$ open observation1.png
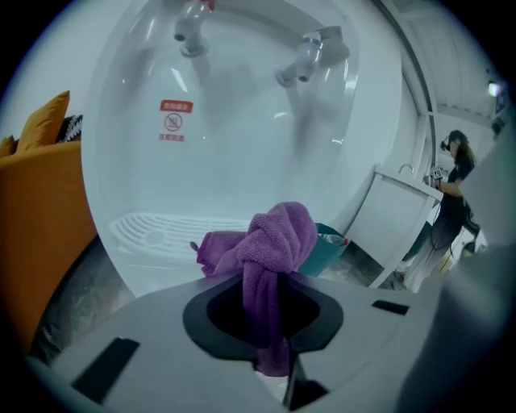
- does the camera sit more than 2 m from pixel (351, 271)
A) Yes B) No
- B) No
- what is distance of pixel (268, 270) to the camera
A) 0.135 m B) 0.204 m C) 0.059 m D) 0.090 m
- D) 0.090 m
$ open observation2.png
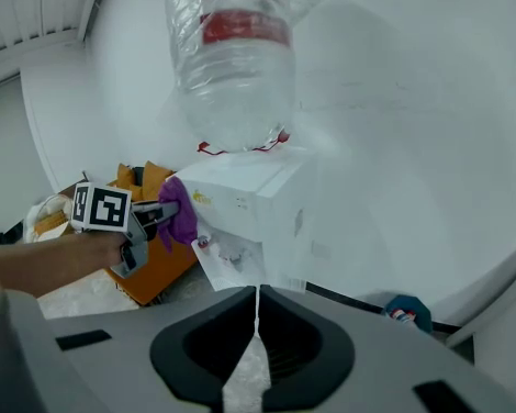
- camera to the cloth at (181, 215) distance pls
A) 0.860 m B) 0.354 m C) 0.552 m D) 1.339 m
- B) 0.354 m
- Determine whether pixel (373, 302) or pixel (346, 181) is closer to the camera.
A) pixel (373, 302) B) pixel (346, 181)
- B) pixel (346, 181)
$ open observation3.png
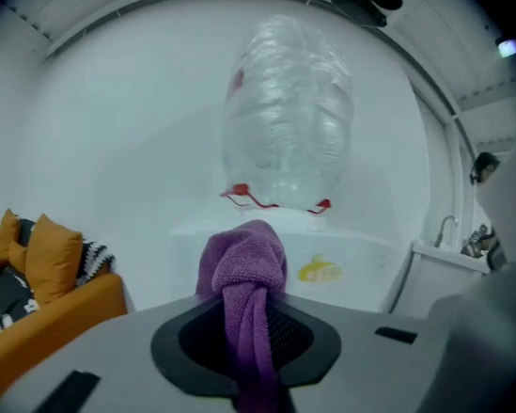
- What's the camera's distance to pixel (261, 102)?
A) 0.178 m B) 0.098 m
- A) 0.178 m
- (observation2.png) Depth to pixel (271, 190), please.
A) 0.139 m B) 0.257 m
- B) 0.257 m
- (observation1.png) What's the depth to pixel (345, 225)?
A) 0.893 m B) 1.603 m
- A) 0.893 m
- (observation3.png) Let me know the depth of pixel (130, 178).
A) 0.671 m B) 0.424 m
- B) 0.424 m
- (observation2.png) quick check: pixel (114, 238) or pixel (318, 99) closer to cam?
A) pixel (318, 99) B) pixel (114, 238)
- B) pixel (114, 238)
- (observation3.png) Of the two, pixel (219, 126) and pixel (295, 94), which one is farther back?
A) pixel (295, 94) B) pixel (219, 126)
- B) pixel (219, 126)
